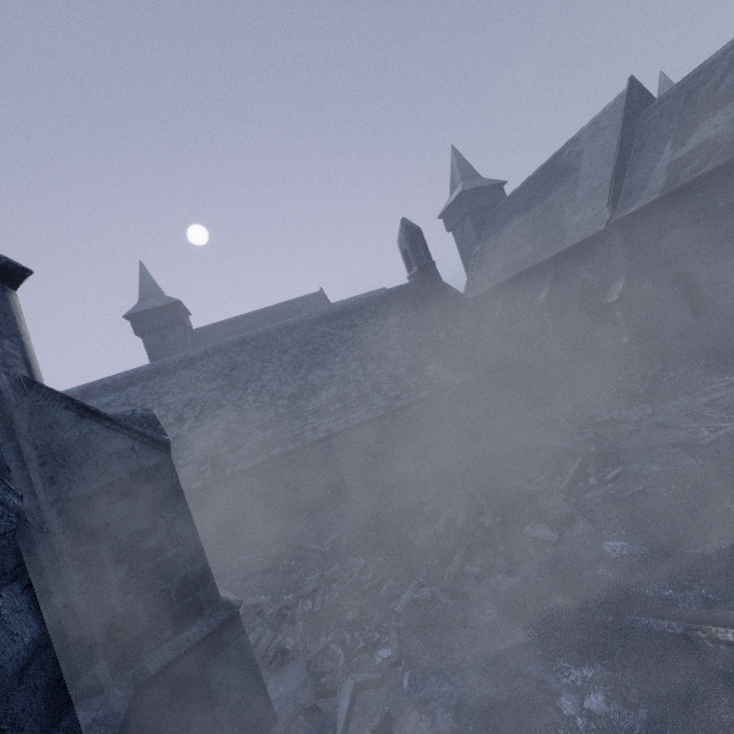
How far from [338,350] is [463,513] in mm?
11519

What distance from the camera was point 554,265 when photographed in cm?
2019

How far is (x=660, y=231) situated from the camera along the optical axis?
15.1m

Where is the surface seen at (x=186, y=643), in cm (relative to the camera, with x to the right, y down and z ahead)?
(-232, 356, 471)

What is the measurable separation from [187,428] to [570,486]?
1455 centimetres

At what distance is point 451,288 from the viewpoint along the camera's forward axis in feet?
72.8

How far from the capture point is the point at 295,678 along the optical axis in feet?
19.7

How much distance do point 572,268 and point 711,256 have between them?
588cm

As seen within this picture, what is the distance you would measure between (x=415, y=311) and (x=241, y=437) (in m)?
11.6

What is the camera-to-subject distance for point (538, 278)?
21.5m

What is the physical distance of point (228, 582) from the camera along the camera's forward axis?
10938 mm

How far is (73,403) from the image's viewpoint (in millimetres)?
4656

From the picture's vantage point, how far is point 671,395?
13.0 m

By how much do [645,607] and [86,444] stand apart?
314 inches

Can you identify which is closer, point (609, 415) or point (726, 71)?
point (609, 415)

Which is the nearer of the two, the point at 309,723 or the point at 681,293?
the point at 309,723

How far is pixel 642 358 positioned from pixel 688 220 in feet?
18.5

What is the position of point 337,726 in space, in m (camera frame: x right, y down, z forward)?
(-0.42, 5.16, 5.27)

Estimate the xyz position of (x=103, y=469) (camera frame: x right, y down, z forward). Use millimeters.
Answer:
(-3393, 1323, 4730)

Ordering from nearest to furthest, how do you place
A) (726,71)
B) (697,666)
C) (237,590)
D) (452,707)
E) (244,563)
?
(697,666)
(452,707)
(237,590)
(244,563)
(726,71)

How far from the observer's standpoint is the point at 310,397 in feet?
54.5

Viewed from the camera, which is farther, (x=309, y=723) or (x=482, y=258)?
(x=482, y=258)

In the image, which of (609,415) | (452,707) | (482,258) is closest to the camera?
(452,707)
